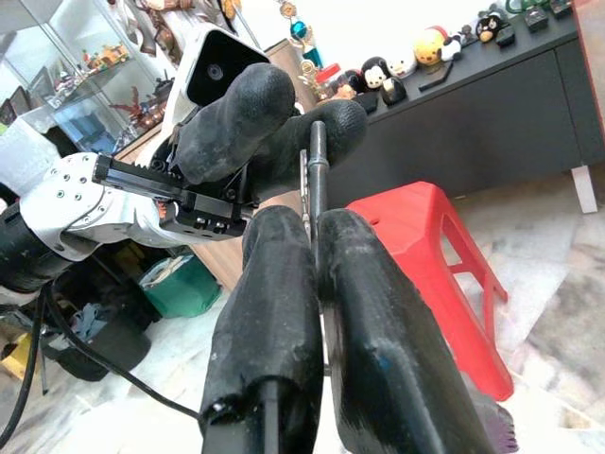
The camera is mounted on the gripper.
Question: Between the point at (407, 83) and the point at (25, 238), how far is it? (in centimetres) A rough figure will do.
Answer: It comes to 110 centimetres.

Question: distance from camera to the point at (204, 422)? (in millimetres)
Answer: Close to 60 millimetres.

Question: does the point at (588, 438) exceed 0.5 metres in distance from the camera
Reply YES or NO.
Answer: YES

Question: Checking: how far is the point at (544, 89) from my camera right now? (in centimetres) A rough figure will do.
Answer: Roughly 85 centimetres from the viewpoint.

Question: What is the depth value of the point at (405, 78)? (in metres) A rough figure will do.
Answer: The point at (405, 78) sits about 1.20 metres away.

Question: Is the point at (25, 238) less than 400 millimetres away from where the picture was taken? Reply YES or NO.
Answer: YES

